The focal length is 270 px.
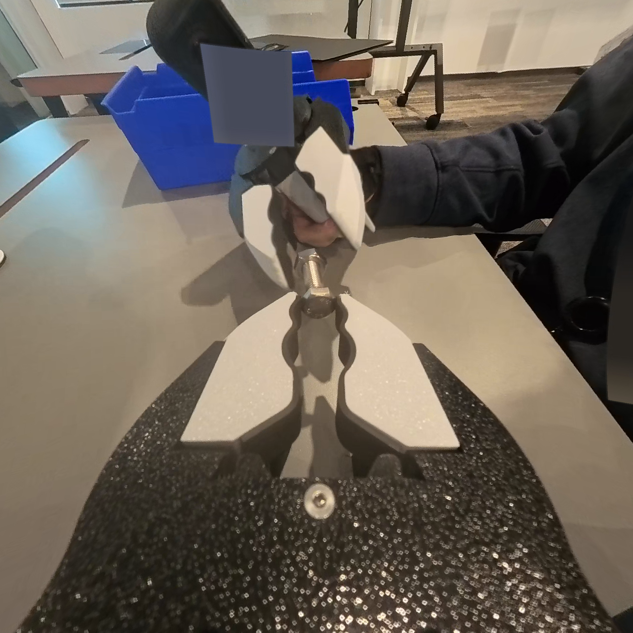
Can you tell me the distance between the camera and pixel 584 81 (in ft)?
0.836

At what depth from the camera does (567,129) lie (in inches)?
10.31

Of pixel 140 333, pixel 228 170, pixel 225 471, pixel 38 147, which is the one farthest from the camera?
pixel 38 147

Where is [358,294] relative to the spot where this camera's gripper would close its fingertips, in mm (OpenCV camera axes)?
(38, -11, 102)

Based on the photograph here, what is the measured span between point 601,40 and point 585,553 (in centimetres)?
529.3

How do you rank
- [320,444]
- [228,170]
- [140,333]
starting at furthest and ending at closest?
[228,170]
[140,333]
[320,444]

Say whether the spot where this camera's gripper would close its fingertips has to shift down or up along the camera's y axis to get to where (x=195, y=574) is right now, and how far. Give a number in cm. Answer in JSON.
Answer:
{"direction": "down", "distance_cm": 4.9}

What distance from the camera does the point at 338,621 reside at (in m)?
0.037

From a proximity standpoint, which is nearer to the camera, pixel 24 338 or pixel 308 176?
pixel 308 176

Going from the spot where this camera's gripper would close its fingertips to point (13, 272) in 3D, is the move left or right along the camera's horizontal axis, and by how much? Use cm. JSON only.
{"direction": "left", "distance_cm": 32.0}

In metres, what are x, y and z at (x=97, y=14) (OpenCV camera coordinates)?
(-2.209, -3.048, 2.682)

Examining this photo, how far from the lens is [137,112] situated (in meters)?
0.297

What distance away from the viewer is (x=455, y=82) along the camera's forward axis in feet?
10.463

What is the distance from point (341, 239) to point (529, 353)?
201 millimetres

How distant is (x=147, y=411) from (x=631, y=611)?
22.2 cm

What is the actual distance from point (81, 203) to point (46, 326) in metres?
0.225

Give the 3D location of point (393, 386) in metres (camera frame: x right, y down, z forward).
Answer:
(0.023, 0.021, 0.078)

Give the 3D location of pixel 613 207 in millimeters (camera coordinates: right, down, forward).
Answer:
(241, -88, 216)

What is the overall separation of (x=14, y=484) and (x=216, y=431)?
0.642 ft

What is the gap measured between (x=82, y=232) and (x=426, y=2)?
13.566 ft

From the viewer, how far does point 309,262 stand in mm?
141

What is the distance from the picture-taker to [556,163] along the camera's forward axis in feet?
0.867

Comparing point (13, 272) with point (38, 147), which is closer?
point (13, 272)

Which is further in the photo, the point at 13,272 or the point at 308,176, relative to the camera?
the point at 13,272

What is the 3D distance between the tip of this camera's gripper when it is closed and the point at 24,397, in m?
0.228

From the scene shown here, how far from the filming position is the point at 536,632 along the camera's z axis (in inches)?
1.44

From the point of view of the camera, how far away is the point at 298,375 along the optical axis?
197 mm
